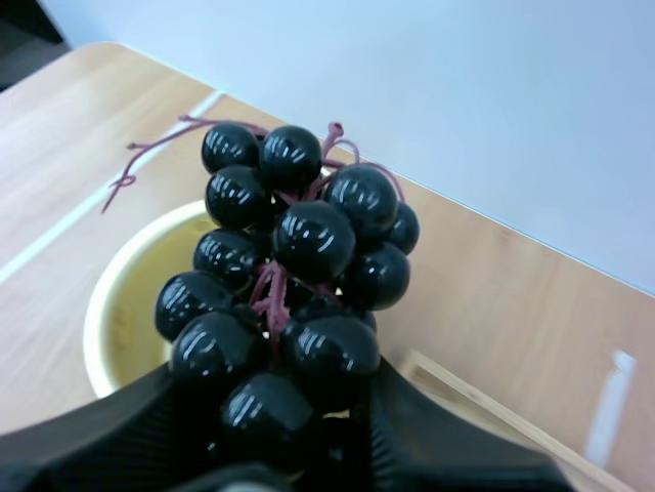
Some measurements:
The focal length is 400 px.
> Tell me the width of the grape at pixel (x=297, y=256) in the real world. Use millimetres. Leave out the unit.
21
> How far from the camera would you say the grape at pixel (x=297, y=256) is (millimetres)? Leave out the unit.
99
